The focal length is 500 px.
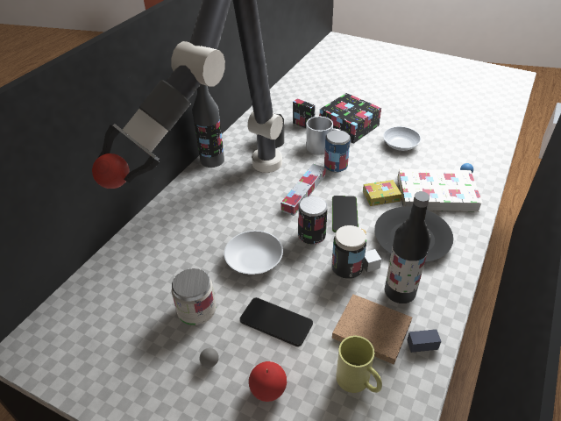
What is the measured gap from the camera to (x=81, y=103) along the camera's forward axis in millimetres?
1102

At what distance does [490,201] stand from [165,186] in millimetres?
950

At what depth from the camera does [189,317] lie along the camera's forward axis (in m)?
1.096

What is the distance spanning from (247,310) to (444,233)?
0.558 meters

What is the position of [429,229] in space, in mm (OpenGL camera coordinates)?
(403, -51, -1322)

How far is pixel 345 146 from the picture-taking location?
1.455 meters

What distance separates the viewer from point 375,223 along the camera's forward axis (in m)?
1.319

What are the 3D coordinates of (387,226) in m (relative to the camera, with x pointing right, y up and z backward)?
(0.287, -0.044, -1.326)

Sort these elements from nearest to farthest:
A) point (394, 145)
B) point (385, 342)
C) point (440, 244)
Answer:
point (385, 342)
point (440, 244)
point (394, 145)

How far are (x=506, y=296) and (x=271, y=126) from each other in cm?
112.2

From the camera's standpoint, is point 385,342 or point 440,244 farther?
point 440,244

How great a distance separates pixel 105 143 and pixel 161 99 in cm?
14.6

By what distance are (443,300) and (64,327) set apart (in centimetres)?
87.1

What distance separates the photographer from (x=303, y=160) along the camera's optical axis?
61.71 inches

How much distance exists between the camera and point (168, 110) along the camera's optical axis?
0.957m

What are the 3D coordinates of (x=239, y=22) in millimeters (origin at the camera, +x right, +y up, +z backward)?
(-97, 448, -1184)

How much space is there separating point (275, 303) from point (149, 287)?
1.016ft

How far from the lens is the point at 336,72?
1.994m

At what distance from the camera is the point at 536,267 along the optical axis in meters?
1.368

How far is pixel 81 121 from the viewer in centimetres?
111.8

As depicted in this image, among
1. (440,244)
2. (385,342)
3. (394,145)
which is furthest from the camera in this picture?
(394,145)
